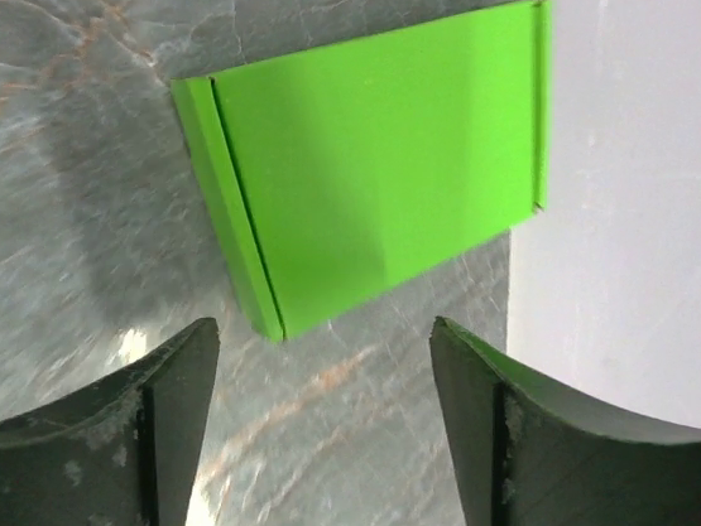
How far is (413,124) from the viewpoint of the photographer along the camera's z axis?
0.159 m

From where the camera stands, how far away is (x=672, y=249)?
21.1 cm

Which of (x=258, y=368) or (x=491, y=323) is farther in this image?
(x=491, y=323)

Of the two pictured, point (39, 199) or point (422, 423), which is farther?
point (422, 423)

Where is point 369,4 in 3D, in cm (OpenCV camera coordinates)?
(0.6, -8.7, 16.6)

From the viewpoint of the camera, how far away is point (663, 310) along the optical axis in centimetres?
22.2

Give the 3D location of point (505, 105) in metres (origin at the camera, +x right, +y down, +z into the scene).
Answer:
(0.056, -0.057, 0.179)

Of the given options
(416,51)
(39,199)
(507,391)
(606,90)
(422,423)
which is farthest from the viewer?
(422,423)

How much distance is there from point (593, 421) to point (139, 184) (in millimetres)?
127

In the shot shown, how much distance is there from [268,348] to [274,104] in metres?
0.091

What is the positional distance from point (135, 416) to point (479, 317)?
191mm

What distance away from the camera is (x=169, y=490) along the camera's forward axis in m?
0.102

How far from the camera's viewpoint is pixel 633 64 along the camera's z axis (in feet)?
0.656

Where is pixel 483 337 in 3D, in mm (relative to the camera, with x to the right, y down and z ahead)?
(67, 38, 253)

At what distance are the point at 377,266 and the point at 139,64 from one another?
9.3 centimetres

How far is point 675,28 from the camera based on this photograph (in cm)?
18.6

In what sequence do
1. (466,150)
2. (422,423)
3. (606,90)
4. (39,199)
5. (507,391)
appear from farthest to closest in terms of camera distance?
1. (422,423)
2. (606,90)
3. (466,150)
4. (39,199)
5. (507,391)

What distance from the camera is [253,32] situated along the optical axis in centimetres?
14.7

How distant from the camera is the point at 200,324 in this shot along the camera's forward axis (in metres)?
0.138

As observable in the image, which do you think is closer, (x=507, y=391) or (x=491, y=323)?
(x=507, y=391)

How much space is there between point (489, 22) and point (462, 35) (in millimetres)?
12

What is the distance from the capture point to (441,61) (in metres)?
0.158
